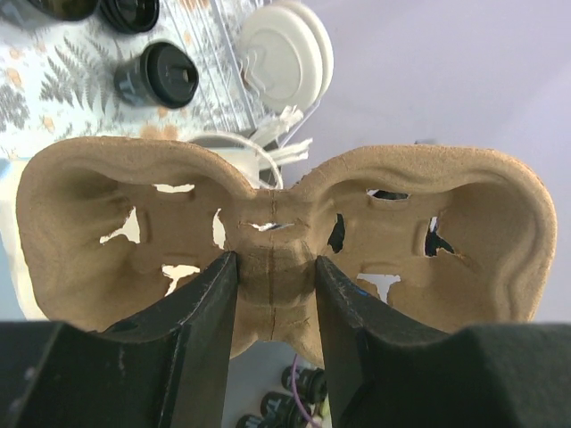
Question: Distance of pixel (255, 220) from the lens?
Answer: 138mm

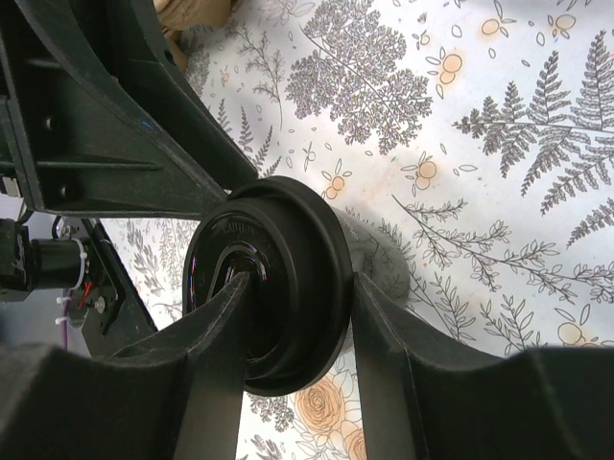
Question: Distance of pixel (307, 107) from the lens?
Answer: 272mm

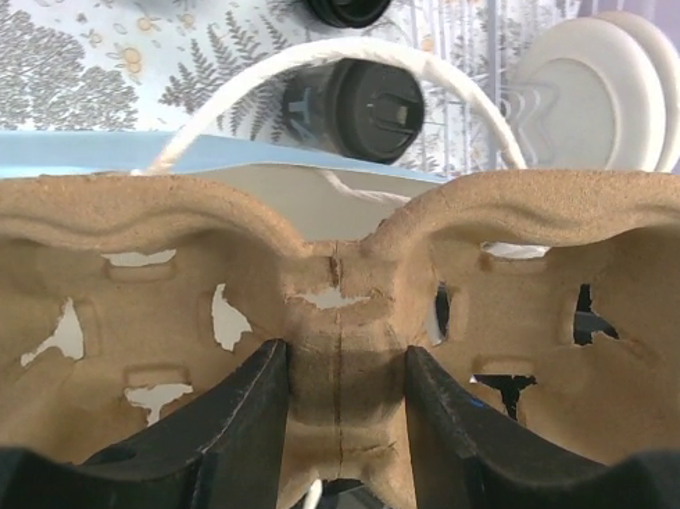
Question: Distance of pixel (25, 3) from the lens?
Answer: 352mm

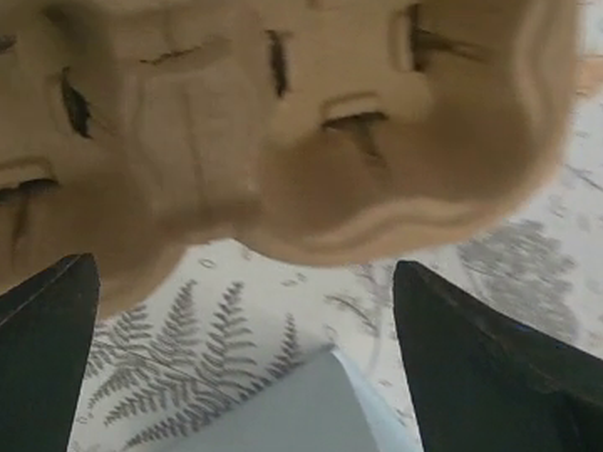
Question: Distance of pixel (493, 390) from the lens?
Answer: 93mm

